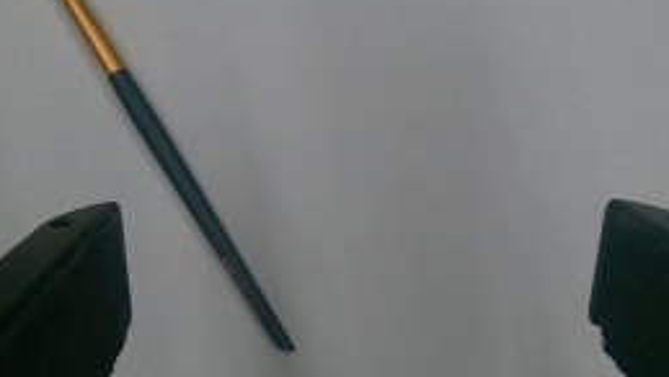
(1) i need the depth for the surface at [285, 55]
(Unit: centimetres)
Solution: around 20.0 cm
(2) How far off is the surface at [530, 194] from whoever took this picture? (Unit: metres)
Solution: around 0.210 m
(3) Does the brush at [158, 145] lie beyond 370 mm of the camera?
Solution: no
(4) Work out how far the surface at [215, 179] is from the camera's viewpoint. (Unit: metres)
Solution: around 0.191 m
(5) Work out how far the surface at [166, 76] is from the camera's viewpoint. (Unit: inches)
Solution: around 7.6 in
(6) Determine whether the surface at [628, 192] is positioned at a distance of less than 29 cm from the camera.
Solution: yes
